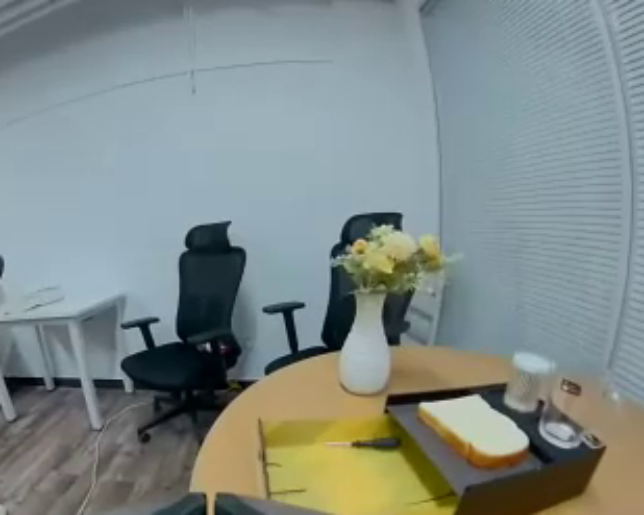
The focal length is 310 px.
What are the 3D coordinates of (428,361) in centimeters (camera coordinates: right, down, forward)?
(28.9, 25.9, 82.1)

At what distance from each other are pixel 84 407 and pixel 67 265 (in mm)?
1038

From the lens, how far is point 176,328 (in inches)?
68.11

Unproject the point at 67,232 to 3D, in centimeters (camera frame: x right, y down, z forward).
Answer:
(-170.1, -27.8, 174.6)

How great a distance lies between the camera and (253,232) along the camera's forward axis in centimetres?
194.0

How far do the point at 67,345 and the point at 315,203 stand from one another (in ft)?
6.810

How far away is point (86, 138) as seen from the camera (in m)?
1.763

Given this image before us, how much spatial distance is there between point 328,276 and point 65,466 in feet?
6.129

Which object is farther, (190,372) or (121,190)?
(121,190)

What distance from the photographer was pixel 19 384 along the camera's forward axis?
168.5 cm

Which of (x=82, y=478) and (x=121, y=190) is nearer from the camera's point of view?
(x=82, y=478)

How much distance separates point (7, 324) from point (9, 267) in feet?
2.678

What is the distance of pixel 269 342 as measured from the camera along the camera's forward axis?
1.982 meters

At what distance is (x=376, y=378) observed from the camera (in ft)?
1.978

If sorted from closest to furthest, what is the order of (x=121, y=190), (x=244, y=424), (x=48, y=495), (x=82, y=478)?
(x=244, y=424) → (x=48, y=495) → (x=82, y=478) → (x=121, y=190)

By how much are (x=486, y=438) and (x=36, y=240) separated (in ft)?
8.634

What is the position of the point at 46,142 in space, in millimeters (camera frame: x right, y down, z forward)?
(-1828, -965, 1710)

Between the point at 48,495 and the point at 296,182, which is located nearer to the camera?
the point at 48,495

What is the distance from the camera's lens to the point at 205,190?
1.893 meters

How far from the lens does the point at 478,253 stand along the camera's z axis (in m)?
1.538

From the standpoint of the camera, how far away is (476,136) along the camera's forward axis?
1515 millimetres

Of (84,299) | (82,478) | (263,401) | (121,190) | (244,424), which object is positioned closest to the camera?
(244,424)

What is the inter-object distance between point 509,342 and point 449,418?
41.72 inches
